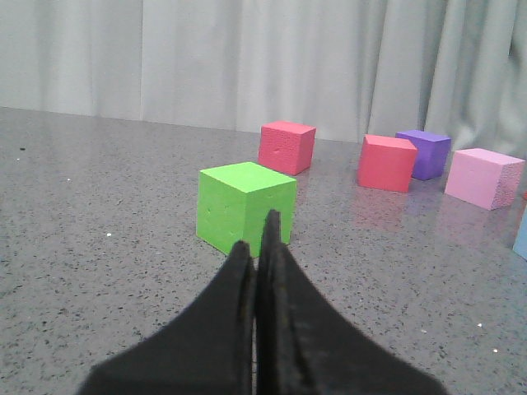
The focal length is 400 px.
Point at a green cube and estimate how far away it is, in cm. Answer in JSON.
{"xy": [239, 193], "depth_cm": 30.8}
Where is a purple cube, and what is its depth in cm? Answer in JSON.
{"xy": [432, 146], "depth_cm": 57.4}
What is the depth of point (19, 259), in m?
0.298
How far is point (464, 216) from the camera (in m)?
0.473
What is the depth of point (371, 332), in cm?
26.0
